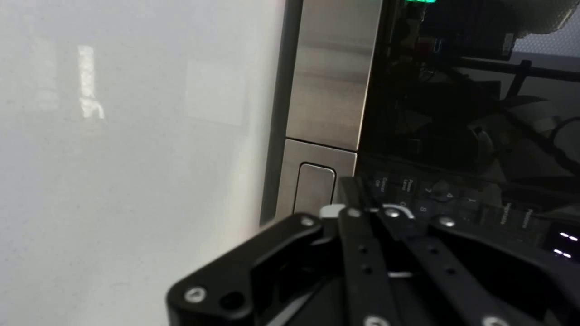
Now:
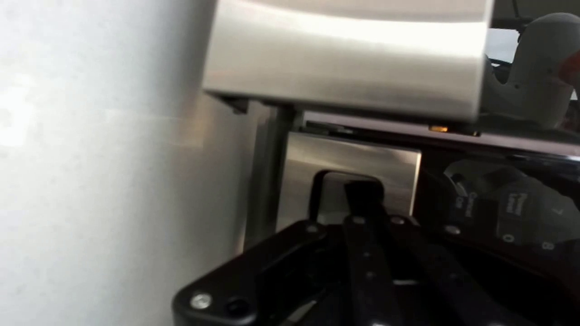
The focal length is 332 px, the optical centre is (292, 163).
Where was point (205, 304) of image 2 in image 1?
on the gripper
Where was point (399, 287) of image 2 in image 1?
on the gripper
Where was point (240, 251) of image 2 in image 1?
on the gripper
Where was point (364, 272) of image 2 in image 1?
on the gripper
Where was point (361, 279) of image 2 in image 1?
on the gripper
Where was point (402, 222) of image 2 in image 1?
on the gripper
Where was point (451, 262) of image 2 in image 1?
on the gripper
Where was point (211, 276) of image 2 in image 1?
on the gripper
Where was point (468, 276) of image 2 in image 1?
on the gripper
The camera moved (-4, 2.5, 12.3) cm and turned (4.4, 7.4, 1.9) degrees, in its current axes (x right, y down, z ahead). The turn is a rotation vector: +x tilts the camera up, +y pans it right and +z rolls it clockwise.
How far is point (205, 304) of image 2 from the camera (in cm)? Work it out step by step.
Match in image 1: it moves with the camera, so can't triangulate
Estimated depth ≈ 8.5 cm
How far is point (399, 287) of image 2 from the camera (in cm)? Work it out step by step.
Match in image 1: it moves with the camera, so can't triangulate
Estimated depth ≈ 9.0 cm
